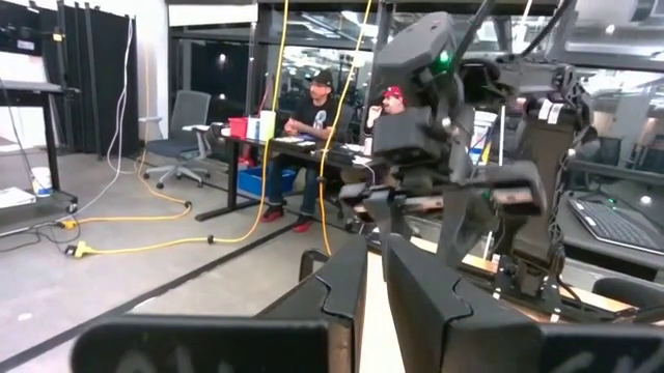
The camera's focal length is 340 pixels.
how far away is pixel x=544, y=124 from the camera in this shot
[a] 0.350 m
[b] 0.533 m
b
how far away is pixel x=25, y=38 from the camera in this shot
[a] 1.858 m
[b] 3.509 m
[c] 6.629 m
b
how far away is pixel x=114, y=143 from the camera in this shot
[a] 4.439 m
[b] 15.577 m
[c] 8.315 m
a
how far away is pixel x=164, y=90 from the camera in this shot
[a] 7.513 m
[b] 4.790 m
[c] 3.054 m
b
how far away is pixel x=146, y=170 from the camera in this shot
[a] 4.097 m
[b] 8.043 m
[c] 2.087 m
a
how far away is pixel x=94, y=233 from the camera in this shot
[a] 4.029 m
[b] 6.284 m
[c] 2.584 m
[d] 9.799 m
c
